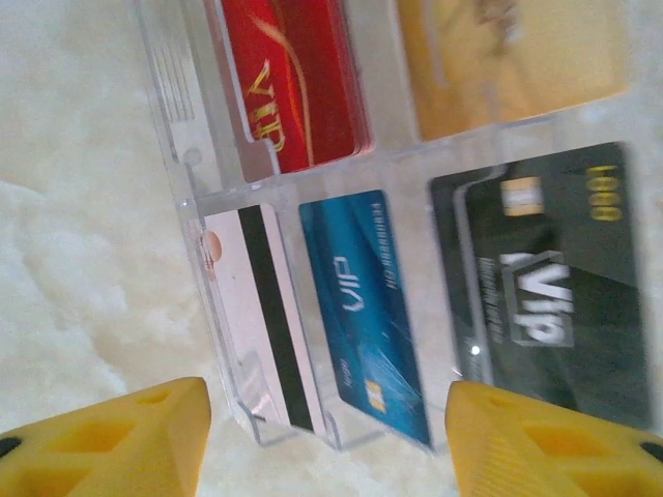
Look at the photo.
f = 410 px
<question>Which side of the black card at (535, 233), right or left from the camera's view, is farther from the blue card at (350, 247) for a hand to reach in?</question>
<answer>right</answer>
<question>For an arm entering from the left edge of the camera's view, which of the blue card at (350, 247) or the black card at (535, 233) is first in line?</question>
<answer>the blue card</answer>
